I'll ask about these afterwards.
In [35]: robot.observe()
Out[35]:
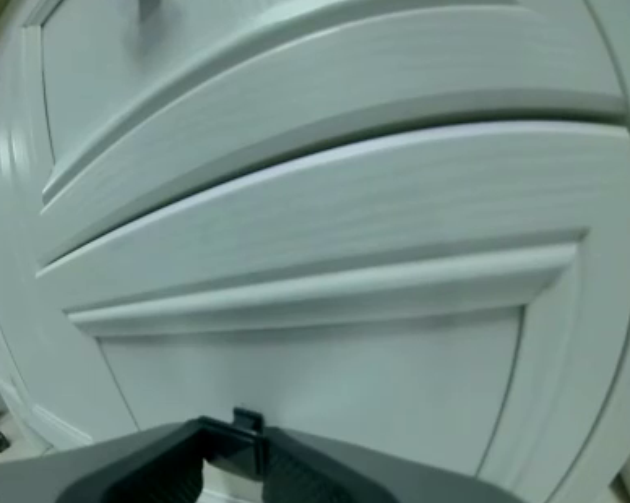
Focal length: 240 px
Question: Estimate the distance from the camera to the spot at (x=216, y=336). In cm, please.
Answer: 8.1

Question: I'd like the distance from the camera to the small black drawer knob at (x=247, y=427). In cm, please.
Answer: 8.3

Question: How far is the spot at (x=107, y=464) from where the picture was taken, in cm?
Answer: 3.5

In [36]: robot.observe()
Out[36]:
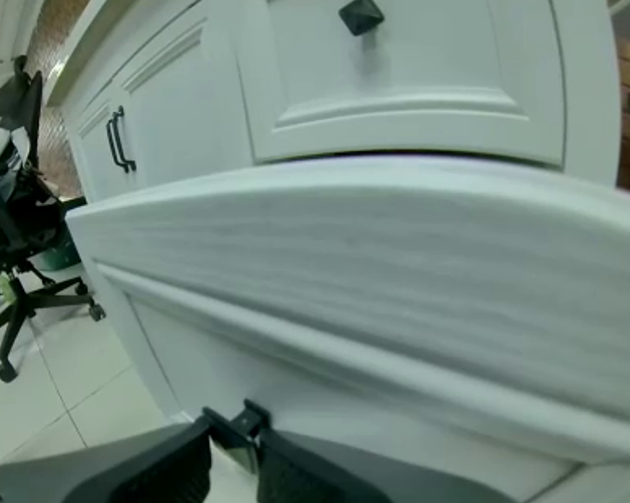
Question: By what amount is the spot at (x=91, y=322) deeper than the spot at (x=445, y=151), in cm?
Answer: 42.8

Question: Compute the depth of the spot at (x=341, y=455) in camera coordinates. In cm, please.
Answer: 6.9

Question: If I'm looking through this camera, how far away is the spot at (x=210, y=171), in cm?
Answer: 30.4

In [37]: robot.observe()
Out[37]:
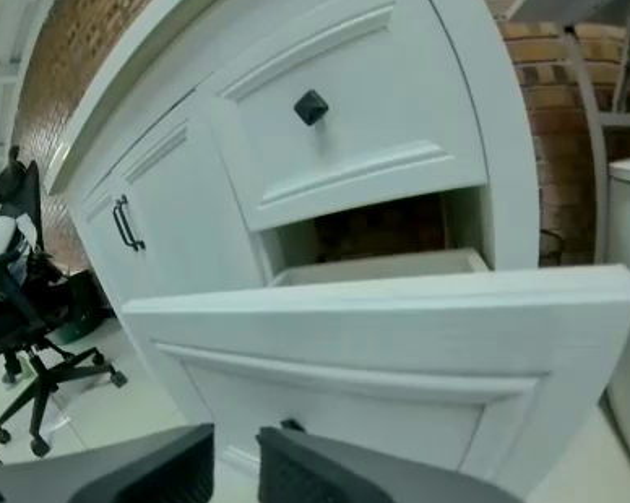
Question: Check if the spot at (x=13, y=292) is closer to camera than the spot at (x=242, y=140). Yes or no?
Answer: No

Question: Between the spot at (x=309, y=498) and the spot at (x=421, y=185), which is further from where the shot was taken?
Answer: spot at (x=421, y=185)

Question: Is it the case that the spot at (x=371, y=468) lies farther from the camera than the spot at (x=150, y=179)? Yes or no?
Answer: No

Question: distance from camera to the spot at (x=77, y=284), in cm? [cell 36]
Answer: 82.3

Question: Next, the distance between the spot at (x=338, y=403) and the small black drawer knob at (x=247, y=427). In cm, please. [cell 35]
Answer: 4.1

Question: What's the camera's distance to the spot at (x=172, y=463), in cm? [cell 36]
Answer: 5.3

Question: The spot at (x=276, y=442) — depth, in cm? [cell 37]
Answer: 7.4

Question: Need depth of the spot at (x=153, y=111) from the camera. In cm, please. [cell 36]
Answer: 30.7

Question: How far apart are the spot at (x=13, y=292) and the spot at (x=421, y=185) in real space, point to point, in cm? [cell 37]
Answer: 100.8

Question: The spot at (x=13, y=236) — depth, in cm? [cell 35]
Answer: 9.7

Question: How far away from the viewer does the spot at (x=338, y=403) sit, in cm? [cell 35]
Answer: 7.9

